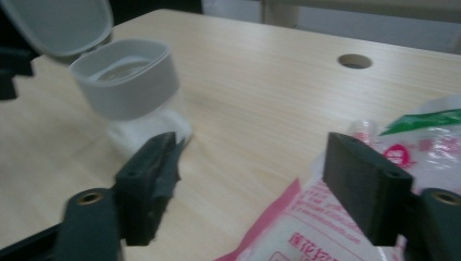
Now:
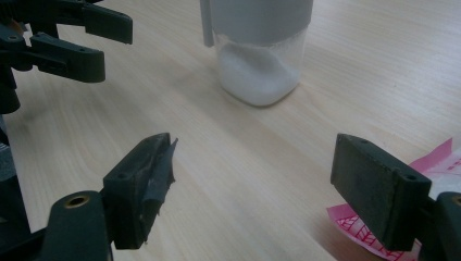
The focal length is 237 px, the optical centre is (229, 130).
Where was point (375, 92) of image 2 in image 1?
[259, 133]
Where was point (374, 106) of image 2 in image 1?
[257, 147]
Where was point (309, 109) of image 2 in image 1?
[200, 160]
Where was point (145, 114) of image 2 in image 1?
[37, 197]
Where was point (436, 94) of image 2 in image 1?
[307, 126]
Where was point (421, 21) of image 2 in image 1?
[300, 58]
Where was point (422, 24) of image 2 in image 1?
[300, 61]
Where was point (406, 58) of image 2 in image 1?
[286, 95]
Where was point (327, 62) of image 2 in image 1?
[221, 109]
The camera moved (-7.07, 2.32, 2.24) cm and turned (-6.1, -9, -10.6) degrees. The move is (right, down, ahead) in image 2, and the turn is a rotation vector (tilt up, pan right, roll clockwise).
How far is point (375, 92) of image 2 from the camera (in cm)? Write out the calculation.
Same point in image 1: (259, 133)
Lens distortion: small
Without the rotation = (259, 133) rotated by (6.1, 9, 10.6) degrees = (299, 117)
Parallax in x = 299 - 375 = -76 px
Pixels from centre = 299 - 229 = 70 px
Depth = (focal length * move right - pixels from centre * move ahead) / parallax = (237 * (-7.07) - 70 * 2.24) / (-76) = (-1675.59 - 156.8) / (-76) = -1832.39 / (-76) = 24.1 cm
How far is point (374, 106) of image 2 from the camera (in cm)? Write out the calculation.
Same point in image 1: (257, 147)
Lens distortion: small
Without the rotation = (257, 147) rotated by (6.1, 9, 10.6) degrees = (294, 130)
Parallax in x = 294 - 374 = -80 px
Pixels from centre = 294 - 229 = 65 px
Depth = (focal length * move right - pixels from centre * move ahead) / parallax = (237 * (-7.07) - 65 * 2.24) / (-80) = (-1675.59 - 145.6) / (-80) = -1821.19 / (-80) = 22.8 cm
